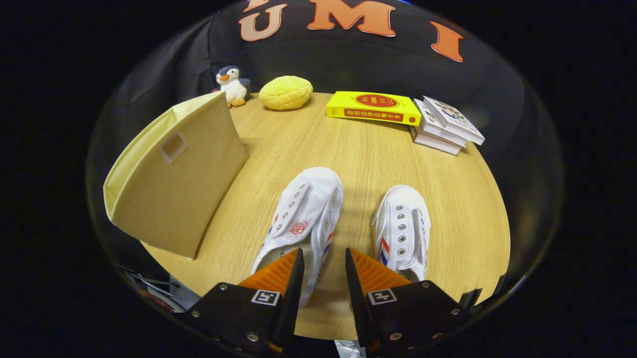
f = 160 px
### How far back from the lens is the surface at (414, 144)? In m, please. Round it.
About 0.36m.

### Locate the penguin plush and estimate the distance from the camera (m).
(233, 86), 0.44m

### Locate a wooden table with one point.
(368, 164)

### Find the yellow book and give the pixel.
(372, 108)

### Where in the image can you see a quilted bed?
No quilted bed in this image.

